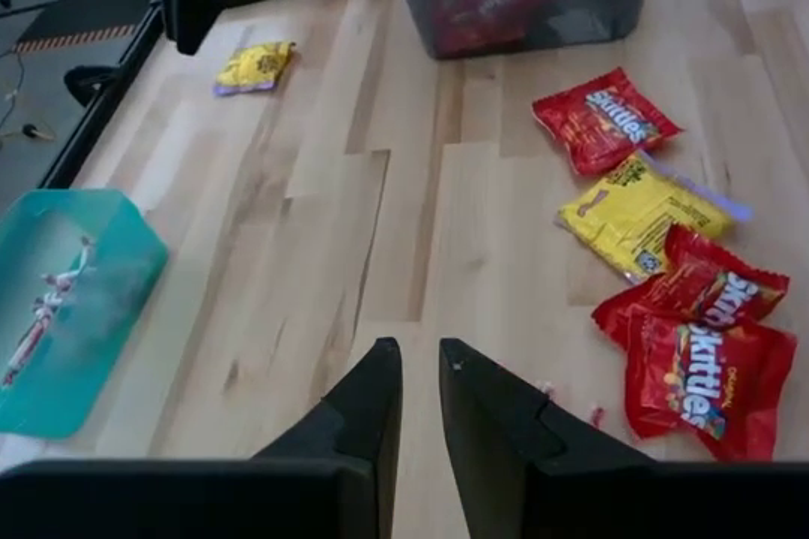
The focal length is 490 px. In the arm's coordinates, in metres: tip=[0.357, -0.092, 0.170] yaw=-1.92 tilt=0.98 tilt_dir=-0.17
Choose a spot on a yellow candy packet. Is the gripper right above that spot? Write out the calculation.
Yellow candy packet: at (643, 199)
Where the gripper would land: (482, 499)
Error right in the image: about 0.116 m
Error up in the image: about 0.154 m
Image right, in the arm's axes = (cos(yaw), sin(yaw)) = (cos(-1.92), sin(-1.92)) = (-0.342, -0.940)
Image up, in the arm's axes = (-sin(yaw), cos(yaw)) = (0.940, -0.342)
Move = error right * image right + error up * image up = 0.116 * (-0.342, -0.940) + 0.154 * (0.940, -0.342) = (0.105, -0.162) m
New position = tip + move = (0.357, -0.092) + (0.105, -0.162) = (0.462, -0.254) m
Distance to move = sqrt(0.105^2 + (-0.162)^2) = 0.193 m
Lined up (within 0.02 m)? 0.193 >= 0.02, so no
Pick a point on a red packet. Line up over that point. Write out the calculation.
Red packet: at (600, 117)
Where the gripper would land: (482, 499)
Error right in the image: about 0.114 m
Error up in the image: about 0.240 m
Image right, in the arm's axes = (cos(yaw), sin(yaw)) = (cos(-1.92), sin(-1.92)) = (-0.342, -0.940)
Image up, in the arm's axes = (-sin(yaw), cos(yaw)) = (0.940, -0.342)
Move = error right * image right + error up * image up = 0.114 * (-0.342, -0.940) + 0.240 * (0.940, -0.342) = (0.187, -0.189) m
New position = tip + move = (0.357, -0.092) + (0.187, -0.189) = (0.544, -0.281) m
Distance to move = sqrt(0.187^2 + (-0.189)^2) = 0.266 m
Lined up before moving (within 0.02 m)? 0.266 >= 0.02, so no
